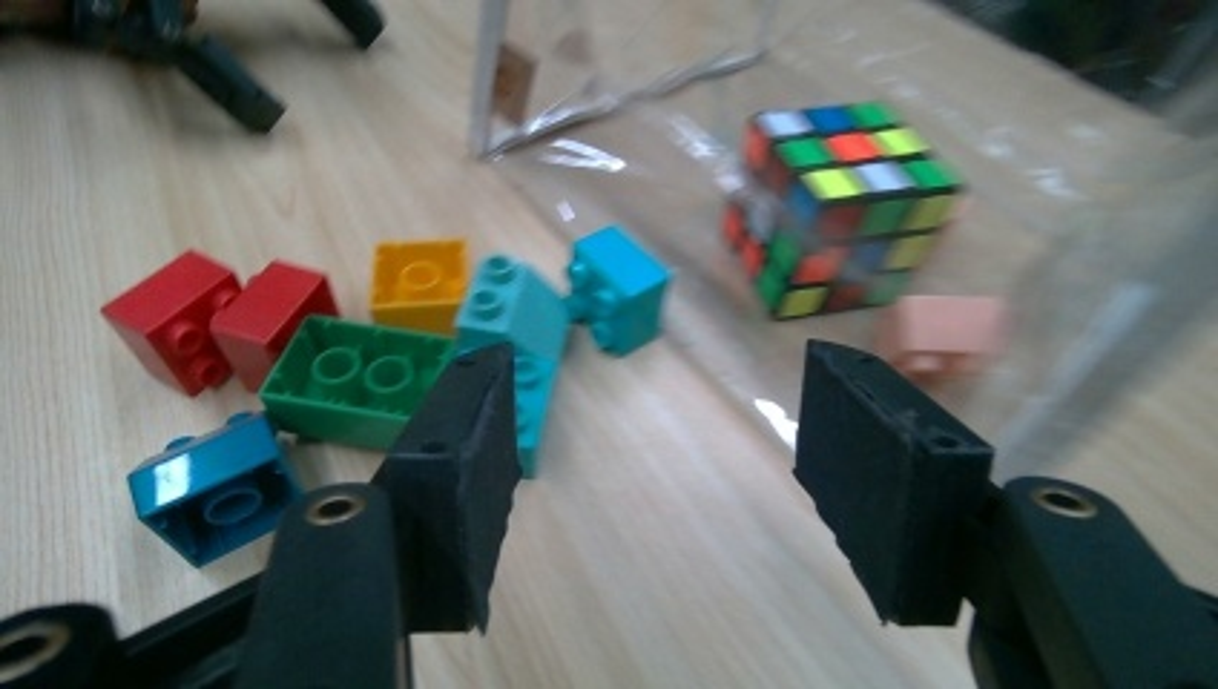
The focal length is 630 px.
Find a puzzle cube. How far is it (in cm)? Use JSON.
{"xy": [851, 176], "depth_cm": 20.8}
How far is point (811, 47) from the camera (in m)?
0.396
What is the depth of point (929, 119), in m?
0.353
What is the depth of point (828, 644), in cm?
16.7
